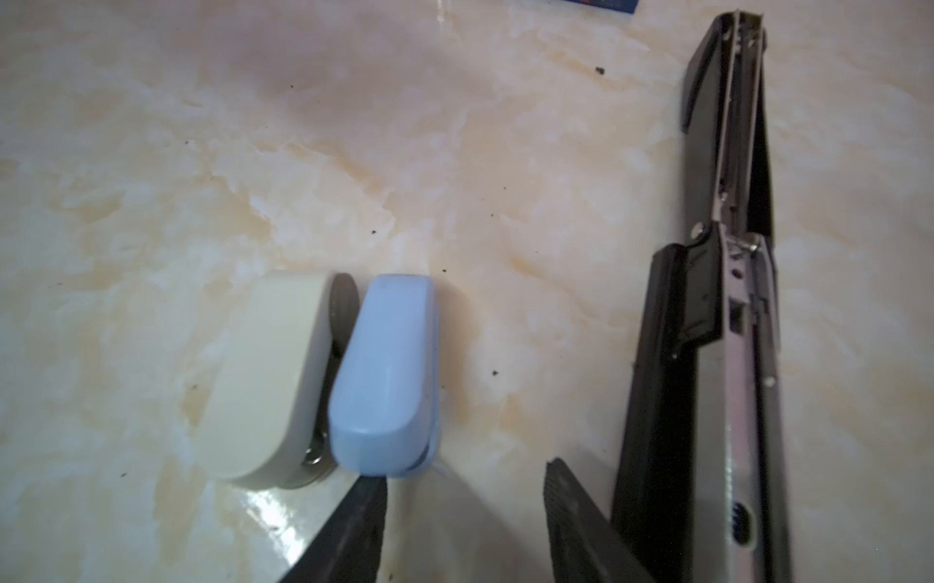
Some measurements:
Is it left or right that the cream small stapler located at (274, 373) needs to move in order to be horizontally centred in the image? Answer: right
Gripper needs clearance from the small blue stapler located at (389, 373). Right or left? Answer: right
